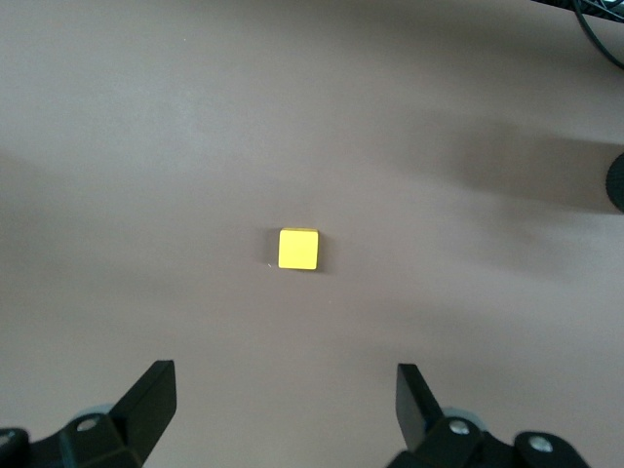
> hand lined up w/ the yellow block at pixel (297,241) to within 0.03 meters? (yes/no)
yes
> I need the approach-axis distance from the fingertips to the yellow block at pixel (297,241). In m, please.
0.332 meters in the pointing direction.
